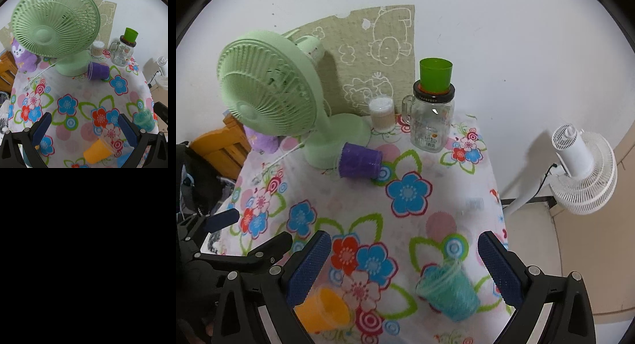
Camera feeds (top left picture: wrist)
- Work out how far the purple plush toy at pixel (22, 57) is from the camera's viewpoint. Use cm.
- 26.5 cm
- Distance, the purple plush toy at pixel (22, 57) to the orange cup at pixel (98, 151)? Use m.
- 0.454 m
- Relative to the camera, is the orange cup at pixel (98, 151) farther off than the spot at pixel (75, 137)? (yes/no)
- no
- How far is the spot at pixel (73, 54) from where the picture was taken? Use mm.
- 219 mm
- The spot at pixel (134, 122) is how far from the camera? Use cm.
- 23.1 cm
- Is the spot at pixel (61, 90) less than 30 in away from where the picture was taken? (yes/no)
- yes
